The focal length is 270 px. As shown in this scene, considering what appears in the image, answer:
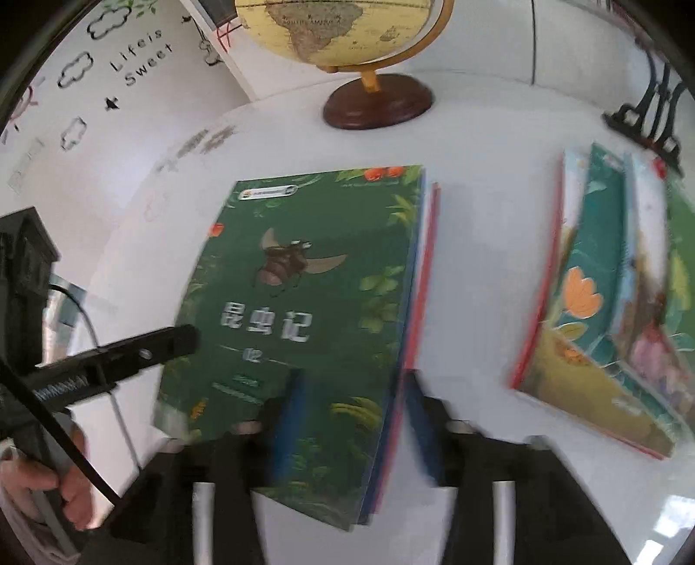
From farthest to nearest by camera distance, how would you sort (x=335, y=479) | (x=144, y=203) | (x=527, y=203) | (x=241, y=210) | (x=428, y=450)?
(x=144, y=203) > (x=241, y=210) > (x=527, y=203) > (x=335, y=479) > (x=428, y=450)

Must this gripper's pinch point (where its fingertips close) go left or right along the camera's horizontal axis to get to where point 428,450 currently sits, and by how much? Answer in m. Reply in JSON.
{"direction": "right", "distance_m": 0.025}

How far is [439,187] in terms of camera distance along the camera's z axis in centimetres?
17.7

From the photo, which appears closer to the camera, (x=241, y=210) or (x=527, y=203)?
(x=527, y=203)

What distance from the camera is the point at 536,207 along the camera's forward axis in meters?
0.16

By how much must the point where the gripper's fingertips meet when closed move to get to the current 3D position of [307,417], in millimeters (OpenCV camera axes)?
(-23, 18, -4)

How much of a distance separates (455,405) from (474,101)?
31.9cm

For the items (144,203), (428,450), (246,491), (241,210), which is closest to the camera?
(246,491)

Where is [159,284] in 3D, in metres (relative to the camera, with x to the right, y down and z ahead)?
(-0.219, -0.027, 0.249)

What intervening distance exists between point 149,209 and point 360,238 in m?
0.43

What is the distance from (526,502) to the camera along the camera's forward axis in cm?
4.6

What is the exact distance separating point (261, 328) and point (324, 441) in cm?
7.4

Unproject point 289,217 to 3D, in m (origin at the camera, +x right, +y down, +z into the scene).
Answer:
(-0.043, -0.063, 0.177)

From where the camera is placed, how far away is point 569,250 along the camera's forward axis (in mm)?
126

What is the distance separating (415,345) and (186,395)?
153mm

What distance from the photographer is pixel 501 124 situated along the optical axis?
7.69 inches

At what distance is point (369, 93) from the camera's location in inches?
9.35

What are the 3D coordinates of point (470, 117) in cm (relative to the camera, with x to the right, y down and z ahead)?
(12.6, -19.9, 20.9)

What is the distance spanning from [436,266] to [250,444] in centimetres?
14.4

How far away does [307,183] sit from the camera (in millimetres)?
186

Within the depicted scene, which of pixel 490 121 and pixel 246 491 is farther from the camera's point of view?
pixel 490 121

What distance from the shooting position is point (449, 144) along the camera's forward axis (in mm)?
201

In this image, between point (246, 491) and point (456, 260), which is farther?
point (456, 260)

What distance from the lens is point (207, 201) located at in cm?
27.6

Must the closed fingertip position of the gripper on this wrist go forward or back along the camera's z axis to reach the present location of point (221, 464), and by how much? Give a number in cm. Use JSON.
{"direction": "back", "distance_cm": 7.0}

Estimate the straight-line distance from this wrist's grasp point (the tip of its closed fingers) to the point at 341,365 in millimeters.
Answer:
10

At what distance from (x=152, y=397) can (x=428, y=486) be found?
246mm
